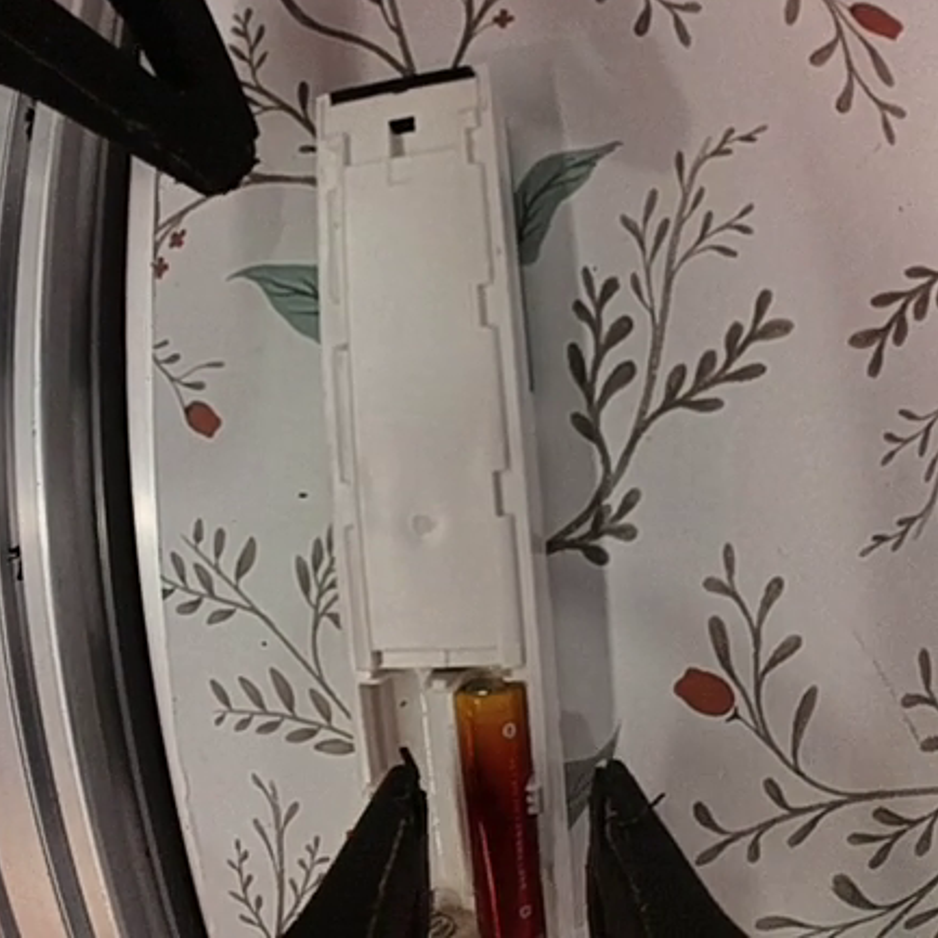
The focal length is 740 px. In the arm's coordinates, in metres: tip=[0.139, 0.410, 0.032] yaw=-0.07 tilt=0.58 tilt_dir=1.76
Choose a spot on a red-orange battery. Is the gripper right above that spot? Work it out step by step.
Red-orange battery: at (494, 720)
Going straight down, the gripper lands at: (508, 782)
Gap right in the picture ≈ -0.002 m
Gap up in the picture ≈ 0.010 m
Picture right, in the arm's axes = (cos(yaw), sin(yaw)) = (cos(-0.07), sin(-0.07)) = (0.998, -0.070)
Picture up, in the arm's axes = (-sin(yaw), cos(yaw)) = (0.070, 0.998)
Move = gap right × picture right + gap up × picture up = -0.002 × (0.998, -0.070) + 0.010 × (0.070, 0.998) = (-0.001, 0.010) m
New position = tip + move = (0.139, 0.410) + (-0.001, 0.010) = (0.138, 0.420) m
Distance to move = √((-0.001)² + 0.010²) = 0.010 m
Lined up (within 0.02 m)? 0.010 < 0.02, so yes
